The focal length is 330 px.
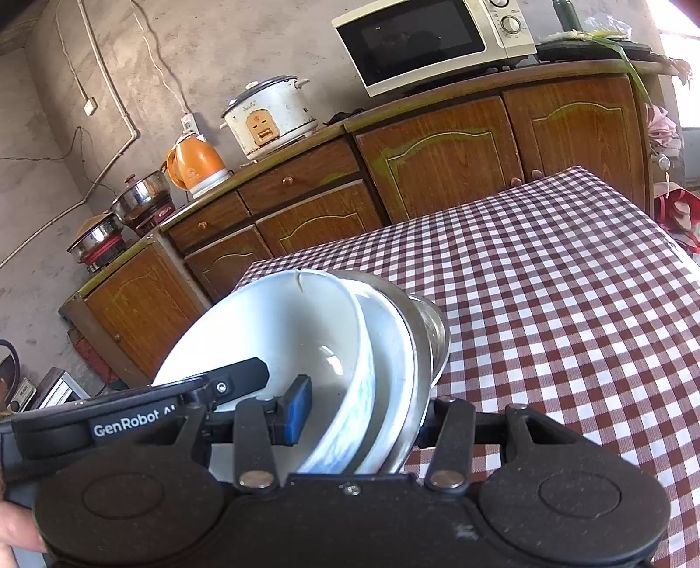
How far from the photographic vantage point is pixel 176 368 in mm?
153

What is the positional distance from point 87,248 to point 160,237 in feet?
1.612

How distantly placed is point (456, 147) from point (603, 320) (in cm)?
54.8

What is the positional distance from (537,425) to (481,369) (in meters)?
0.261

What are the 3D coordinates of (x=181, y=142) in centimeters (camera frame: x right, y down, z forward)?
(-61.5, -59.2, 94.8)

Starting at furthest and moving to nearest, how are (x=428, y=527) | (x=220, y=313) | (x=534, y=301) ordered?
(x=534, y=301) → (x=220, y=313) → (x=428, y=527)

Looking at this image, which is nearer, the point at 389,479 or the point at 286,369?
the point at 389,479

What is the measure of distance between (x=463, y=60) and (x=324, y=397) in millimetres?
811

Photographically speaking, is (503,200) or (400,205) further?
(400,205)

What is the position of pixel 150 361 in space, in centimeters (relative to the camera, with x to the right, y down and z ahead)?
(-83.5, 23.0, 114.8)

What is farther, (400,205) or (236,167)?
(236,167)

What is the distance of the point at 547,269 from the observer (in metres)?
0.386

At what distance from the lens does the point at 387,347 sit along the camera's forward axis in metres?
0.113

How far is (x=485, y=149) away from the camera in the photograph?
2.127 ft

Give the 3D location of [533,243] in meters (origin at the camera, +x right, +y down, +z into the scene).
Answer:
(0.283, -0.097, 0.443)

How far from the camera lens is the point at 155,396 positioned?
0.108m

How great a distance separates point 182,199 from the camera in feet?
4.102

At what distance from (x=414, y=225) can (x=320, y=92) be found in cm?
80.5

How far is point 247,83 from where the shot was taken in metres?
1.071

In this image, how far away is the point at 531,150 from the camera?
612 mm

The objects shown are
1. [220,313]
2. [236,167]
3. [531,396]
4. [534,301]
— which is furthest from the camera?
[236,167]

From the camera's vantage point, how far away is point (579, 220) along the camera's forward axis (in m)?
0.426

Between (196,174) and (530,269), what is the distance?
107.6cm
